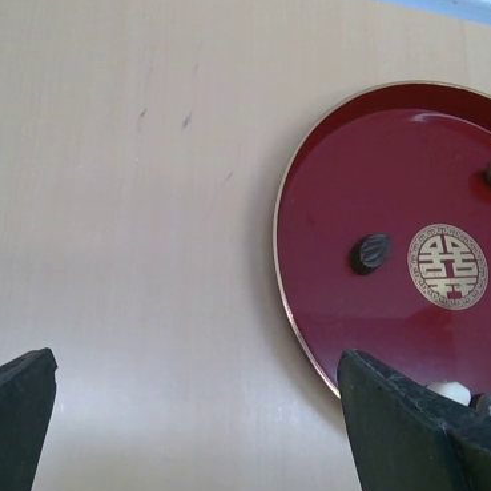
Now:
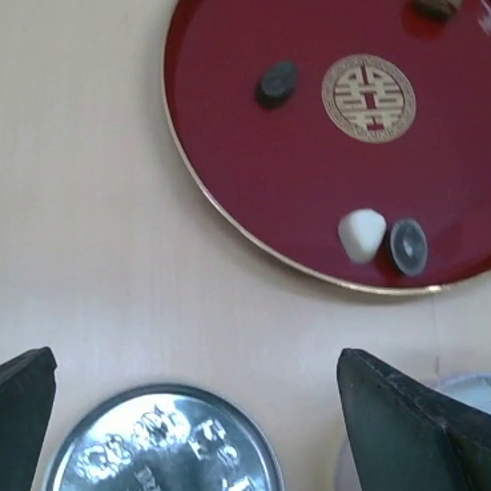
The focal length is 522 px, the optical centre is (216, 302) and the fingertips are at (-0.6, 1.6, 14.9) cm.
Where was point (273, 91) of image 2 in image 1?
[370, 263]
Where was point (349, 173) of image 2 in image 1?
[432, 341]
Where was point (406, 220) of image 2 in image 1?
[486, 395]
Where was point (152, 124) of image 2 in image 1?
[254, 281]
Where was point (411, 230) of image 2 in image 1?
out of view
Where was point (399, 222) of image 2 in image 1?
[481, 397]
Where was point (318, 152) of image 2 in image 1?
[405, 319]
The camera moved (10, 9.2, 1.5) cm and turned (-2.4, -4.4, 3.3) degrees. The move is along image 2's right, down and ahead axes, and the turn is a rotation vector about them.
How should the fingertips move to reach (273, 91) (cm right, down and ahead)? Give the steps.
Same point in image 1: (370, 263)
Lens distortion: small
With the camera's turn undone = (370, 263) rotated by (2.4, 4.4, -3.3) degrees = (412, 229)
Disparity in x = 412 − 273 = 139 px
Pixels from centre = 412 − 216 = 196 px
Depth = (focal length × move right − pixels from centre × move ahead) / disparity = (522 × 10 − 196 × 1.5) / 139 = (5220 − 294) / 139 = 4926 / 139 = 35.4 cm
Right of the camera ≈ 3.9 cm
Down from the camera ≈ -14.5 cm
From the fingertips = (right, down, depth) − fingertips = (3.9, -14.5, 35.4) − (-0.6, 1.6, 14.9) = (4.5, -16.1, 20.5) cm
Between the fingers? no
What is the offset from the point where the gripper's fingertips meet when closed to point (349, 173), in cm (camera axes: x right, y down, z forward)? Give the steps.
Same point in image 1: (432, 341)
Lens distortion: small
With the camera's turn undone = (432, 341) rotated by (2.4, 4.4, -3.3) degrees = (481, 306)
Disparity in y = 306 − 173 = 133 px
Pixels from centre = 306 − 302 = 4 px
Depth = (focal length × move down − pixels from centre × move ahead) / disparity = (522 × 9.2 − 4 × 1.5) / 133 = (4802.4 − 6) / 133 = 4796.4 / 133 = 36.1 cm
Right of the camera = (x − centre x) × depth / focal length = (349 − 216) × 36.1 / 522 = 9.2 cm
Down from the camera = (y − centre y) × depth / focal length = (173 − 302) × 36.1 / 522 = -8.9 cm
From the fingertips = (right, down, depth) − fingertips = (9.2, -8.9, 36.1) − (-0.6, 1.6, 14.9) = (9.8, -10.5, 21.2) cm
Between the fingers? no
